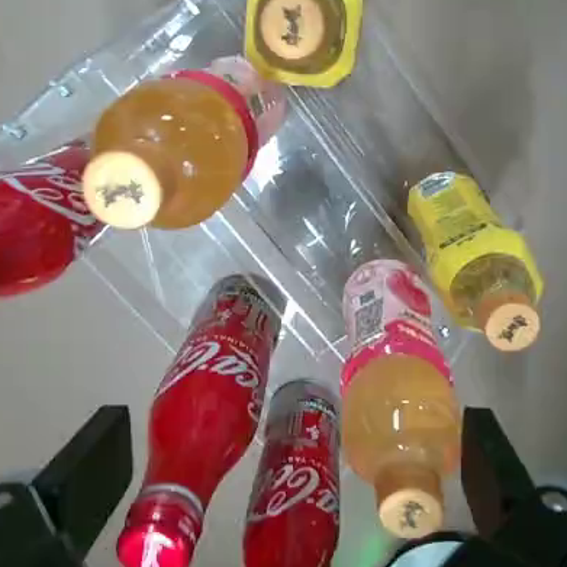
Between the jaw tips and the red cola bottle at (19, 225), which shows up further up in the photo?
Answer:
In the photo, the red cola bottle at (19, 225) appears further up.
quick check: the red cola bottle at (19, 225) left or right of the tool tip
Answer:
I'd say left.
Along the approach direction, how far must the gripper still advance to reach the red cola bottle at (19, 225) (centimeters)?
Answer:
I'd say 6.9 centimeters.
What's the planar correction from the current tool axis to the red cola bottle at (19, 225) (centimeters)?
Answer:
Move 11.6 centimeters left and 4.5 centimeters up.
